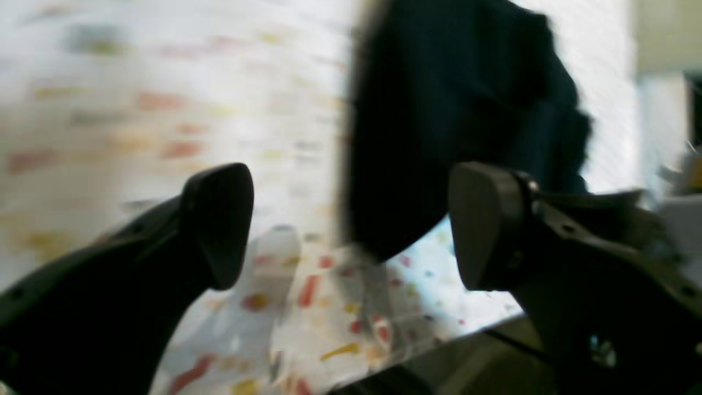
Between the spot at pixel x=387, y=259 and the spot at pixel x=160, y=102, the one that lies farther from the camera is the spot at pixel x=387, y=259.
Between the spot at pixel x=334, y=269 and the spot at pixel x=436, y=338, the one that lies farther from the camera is the spot at pixel x=436, y=338.
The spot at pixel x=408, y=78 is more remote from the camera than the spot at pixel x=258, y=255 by 4.5 cm.
